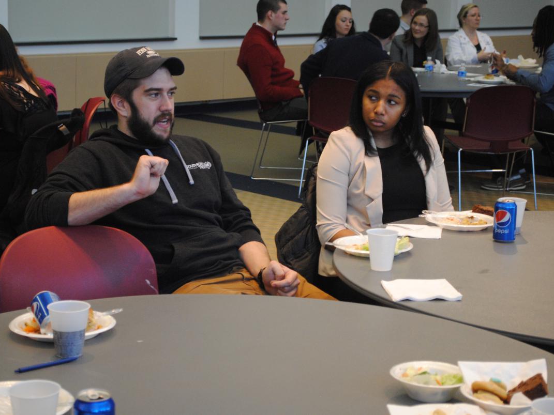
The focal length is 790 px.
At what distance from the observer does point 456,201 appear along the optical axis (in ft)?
19.4

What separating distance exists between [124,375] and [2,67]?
2.80 metres

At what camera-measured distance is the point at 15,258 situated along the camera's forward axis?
75.9 inches

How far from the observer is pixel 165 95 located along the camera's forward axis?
2495 mm

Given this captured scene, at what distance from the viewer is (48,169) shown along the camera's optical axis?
12.8 ft

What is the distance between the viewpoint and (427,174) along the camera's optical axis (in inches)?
114

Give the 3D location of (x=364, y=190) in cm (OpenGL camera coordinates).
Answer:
(31, 6, -282)

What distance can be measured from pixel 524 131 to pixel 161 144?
3669 millimetres

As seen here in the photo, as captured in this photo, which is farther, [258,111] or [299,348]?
[258,111]

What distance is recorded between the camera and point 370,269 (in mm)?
2074

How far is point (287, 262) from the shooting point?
279 centimetres

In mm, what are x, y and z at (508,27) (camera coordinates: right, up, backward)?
(3988, 3114, -13673)

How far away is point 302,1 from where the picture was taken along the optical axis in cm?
1090

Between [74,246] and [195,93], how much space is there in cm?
808

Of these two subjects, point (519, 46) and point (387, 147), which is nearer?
point (387, 147)

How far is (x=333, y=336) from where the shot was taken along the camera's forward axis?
156 centimetres

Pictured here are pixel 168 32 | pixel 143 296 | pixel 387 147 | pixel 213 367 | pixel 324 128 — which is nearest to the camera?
pixel 213 367

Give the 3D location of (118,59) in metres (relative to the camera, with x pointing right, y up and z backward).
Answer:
(-0.50, 0.47, -2.49)

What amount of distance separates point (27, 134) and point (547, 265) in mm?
2521

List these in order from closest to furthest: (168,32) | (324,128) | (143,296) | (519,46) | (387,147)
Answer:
(143,296)
(387,147)
(324,128)
(168,32)
(519,46)

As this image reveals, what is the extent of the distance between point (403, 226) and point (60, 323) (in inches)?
51.5

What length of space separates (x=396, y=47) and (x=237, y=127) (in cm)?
230

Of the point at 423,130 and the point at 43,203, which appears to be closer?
the point at 43,203
